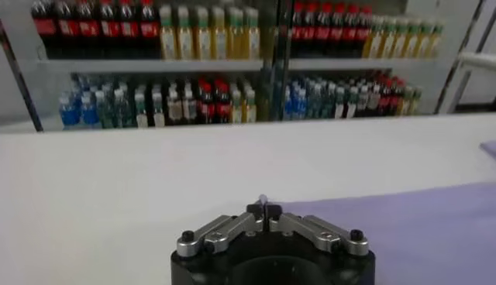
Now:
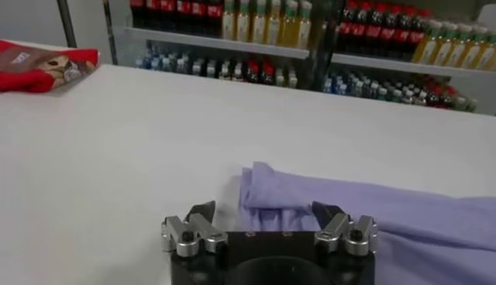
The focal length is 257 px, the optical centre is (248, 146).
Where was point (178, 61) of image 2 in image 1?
[115, 92]
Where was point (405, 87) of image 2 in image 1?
[359, 82]
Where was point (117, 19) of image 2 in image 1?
[23, 52]
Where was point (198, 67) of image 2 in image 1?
[141, 96]
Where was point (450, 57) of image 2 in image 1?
[394, 50]
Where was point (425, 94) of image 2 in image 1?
[378, 87]
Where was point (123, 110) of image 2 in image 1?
[43, 228]
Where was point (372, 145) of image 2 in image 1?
[421, 192]
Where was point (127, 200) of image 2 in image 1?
out of view
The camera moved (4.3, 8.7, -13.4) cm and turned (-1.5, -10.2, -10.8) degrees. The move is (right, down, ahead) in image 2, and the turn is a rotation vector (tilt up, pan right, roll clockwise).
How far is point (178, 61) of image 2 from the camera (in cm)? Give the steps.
In image 1: (115, 92)
Lens distortion: small
Without the rotation = (115, 92) rotated by (1.5, 10.2, 10.8) degrees = (180, 70)
Shift in y = 70 − 61 = 9 px, too small to triangulate
Depth ≈ 127.3 cm
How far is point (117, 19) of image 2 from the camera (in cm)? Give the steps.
In image 1: (23, 52)
Lens distortion: small
Without the rotation = (23, 52) rotated by (1.5, 10.2, 10.8) degrees = (110, 24)
Shift in x = 110 − 117 = -7 px, too small to triangulate
Depth ≈ 113.5 cm
